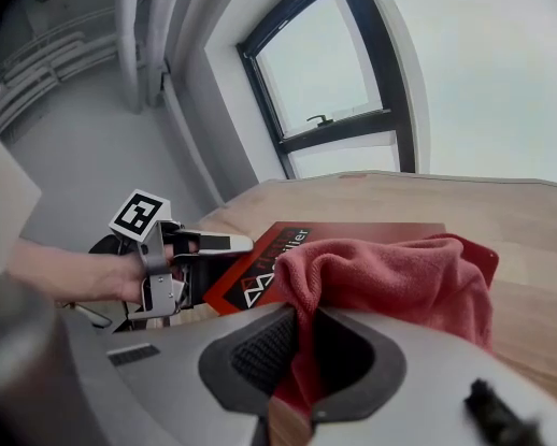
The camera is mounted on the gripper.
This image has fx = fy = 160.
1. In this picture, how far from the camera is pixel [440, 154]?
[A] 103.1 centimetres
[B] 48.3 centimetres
B
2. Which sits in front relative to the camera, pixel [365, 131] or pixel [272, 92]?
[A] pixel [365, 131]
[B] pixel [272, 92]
A
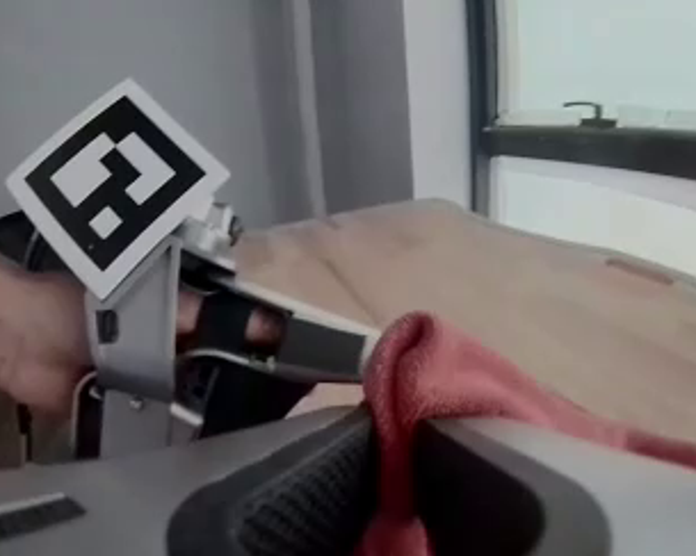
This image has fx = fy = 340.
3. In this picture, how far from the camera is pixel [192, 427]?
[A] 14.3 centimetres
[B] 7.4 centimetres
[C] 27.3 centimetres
A
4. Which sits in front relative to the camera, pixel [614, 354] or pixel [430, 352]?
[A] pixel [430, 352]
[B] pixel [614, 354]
A
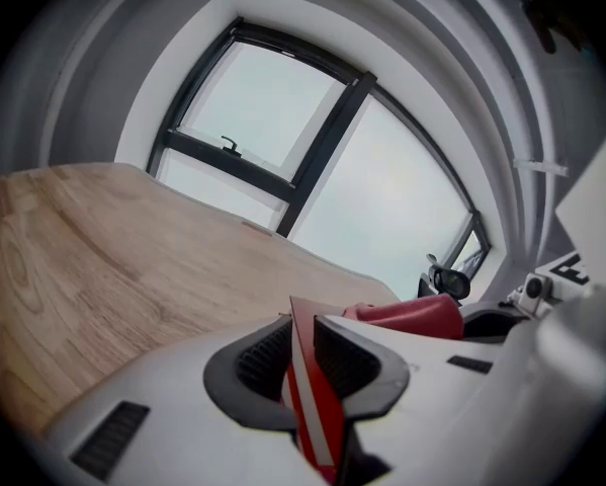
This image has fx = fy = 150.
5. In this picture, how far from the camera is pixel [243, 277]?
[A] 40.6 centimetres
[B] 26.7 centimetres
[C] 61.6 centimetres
B
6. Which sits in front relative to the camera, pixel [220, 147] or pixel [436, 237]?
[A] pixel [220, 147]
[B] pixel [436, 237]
A
